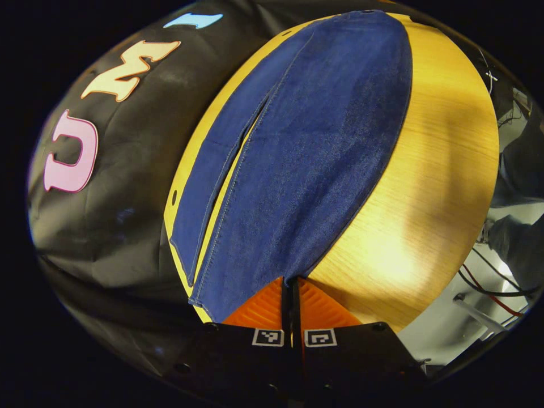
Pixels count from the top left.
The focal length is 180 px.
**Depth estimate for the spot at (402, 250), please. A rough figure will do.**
9 centimetres or so.

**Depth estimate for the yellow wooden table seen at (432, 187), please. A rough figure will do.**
8 centimetres or so.

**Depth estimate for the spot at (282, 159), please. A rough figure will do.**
19 centimetres or so.

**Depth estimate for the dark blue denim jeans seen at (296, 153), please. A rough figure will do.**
18 centimetres or so.

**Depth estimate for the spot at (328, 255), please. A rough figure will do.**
13 centimetres or so.

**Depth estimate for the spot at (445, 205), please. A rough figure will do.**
8 centimetres or so.

